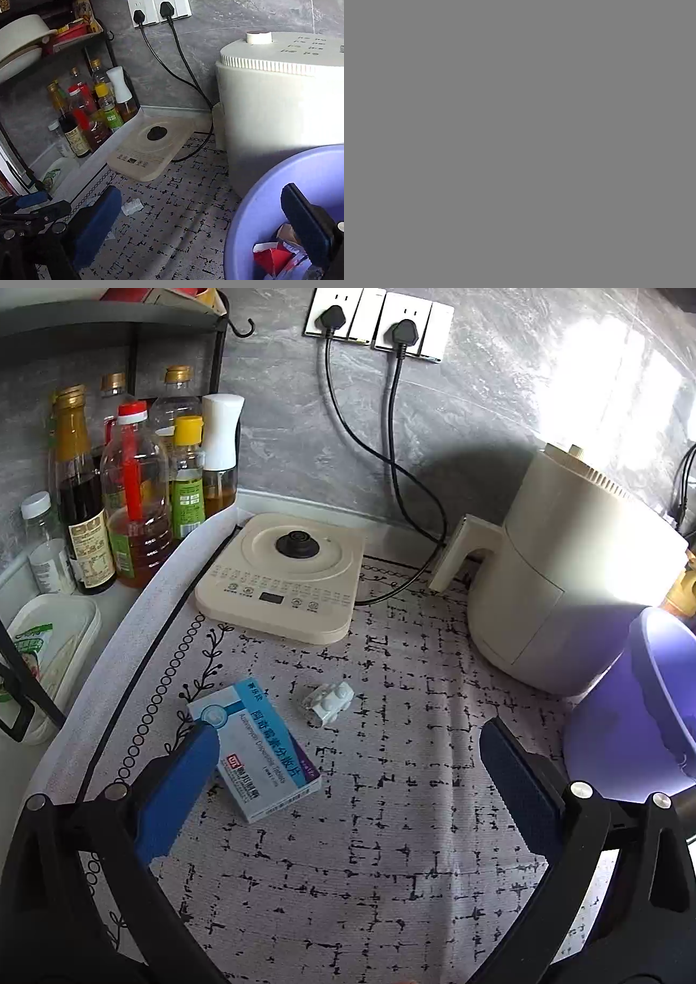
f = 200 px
| sensor-to-point at <96, 230> distance | 8.5 centimetres |
| the point at <292, 86> distance to camera | 15.9 centimetres |
| shallower of the point at <152, 213> and the point at <52, 70> | the point at <152, 213> |
| foreground pick, the point at <270, 245> vs the blister pack at pixel <132, 206> | the point at <270, 245> |
| the point at <125, 274> range from camera | 28.2 centimetres |
| the point at <125, 274> ↔ the blister pack at pixel <132, 206> distance | 13.7 centimetres |
| the point at <265, 162> depth from viewpoint | 23.3 centimetres |
